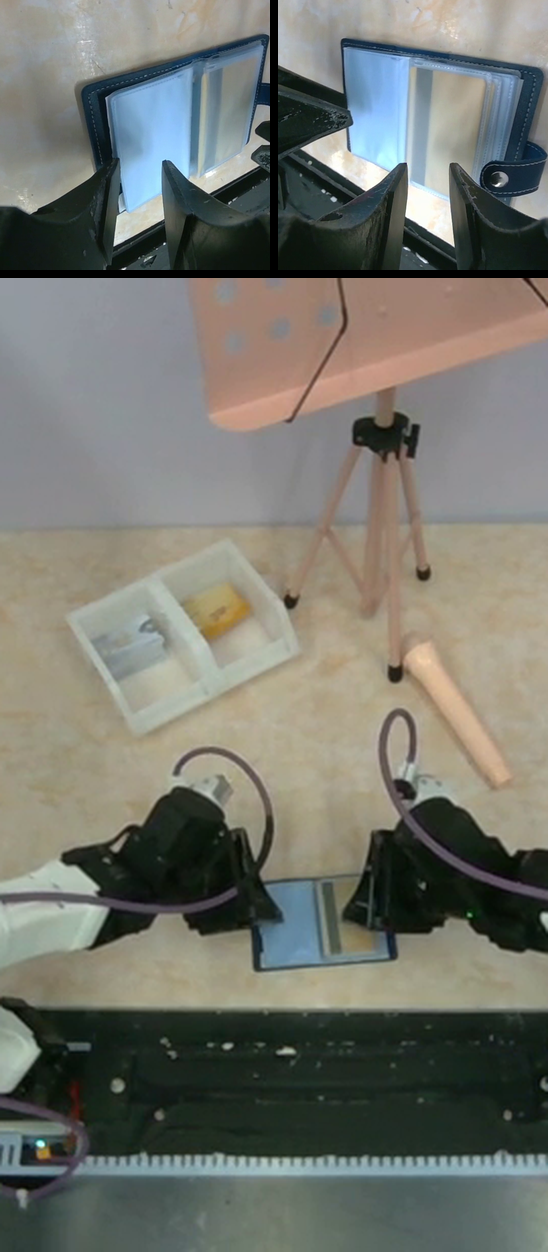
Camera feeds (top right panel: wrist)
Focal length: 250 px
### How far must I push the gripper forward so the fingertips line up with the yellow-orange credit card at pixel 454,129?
2.7 cm

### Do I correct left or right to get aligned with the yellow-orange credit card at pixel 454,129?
Right

